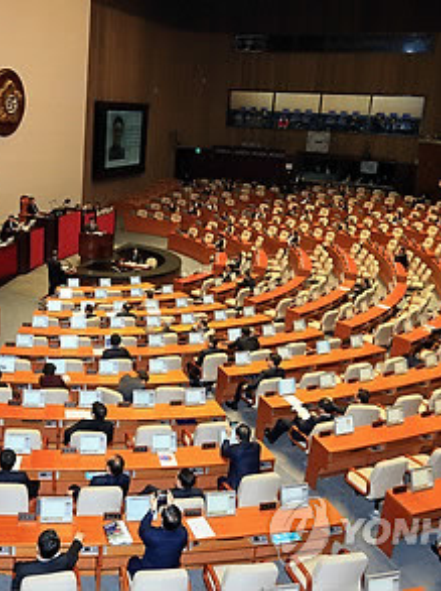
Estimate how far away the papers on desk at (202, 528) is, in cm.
750.8
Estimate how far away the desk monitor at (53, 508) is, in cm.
740.6
